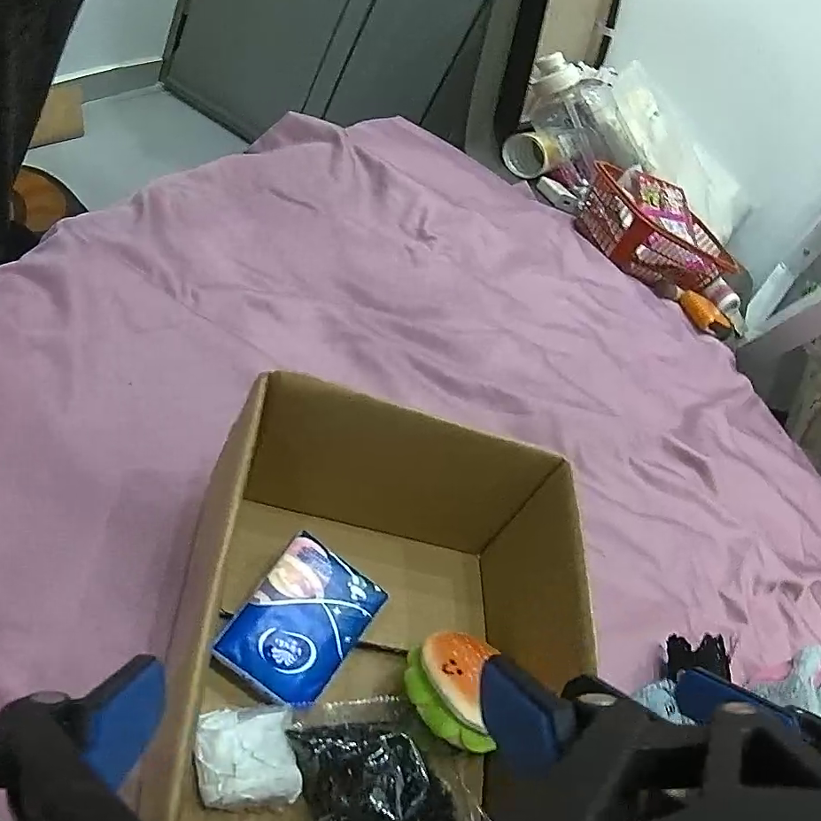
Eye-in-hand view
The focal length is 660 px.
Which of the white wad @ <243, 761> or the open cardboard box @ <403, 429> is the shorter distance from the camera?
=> white wad
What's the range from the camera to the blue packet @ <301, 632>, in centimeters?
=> 29
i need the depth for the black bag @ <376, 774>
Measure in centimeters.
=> 25
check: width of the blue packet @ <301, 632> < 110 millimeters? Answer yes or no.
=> yes
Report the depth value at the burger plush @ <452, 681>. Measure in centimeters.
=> 28
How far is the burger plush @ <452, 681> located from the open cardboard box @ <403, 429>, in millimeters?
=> 117
